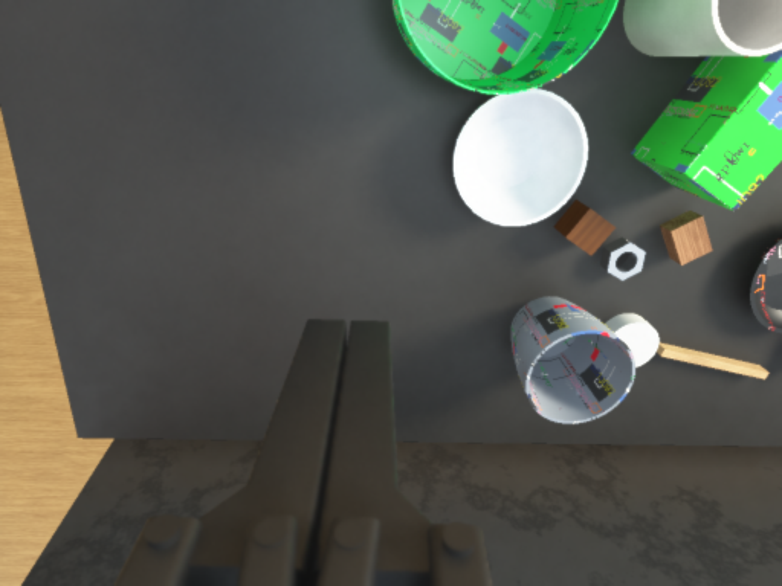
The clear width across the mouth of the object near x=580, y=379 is 88 millimetres.
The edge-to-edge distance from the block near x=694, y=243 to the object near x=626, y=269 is 25 millimetres.
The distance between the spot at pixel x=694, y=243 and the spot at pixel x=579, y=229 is 116 millimetres.
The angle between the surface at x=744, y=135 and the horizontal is 0 deg.
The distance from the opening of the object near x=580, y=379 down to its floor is 87 millimetres.
